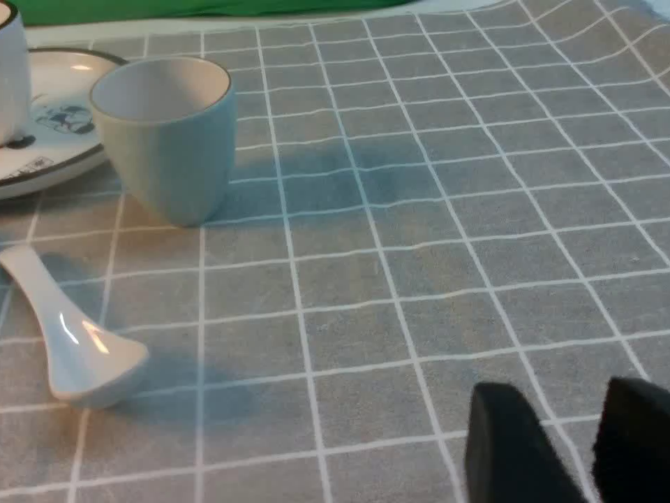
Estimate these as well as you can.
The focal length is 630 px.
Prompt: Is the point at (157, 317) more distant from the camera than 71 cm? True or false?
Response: false

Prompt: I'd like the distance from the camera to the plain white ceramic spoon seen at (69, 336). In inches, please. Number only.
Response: 11

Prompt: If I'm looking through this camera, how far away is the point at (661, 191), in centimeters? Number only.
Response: 37

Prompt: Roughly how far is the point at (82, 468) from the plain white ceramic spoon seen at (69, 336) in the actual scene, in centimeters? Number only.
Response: 6

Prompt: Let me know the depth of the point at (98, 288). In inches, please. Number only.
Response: 13

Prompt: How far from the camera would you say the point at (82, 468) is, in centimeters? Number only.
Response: 25

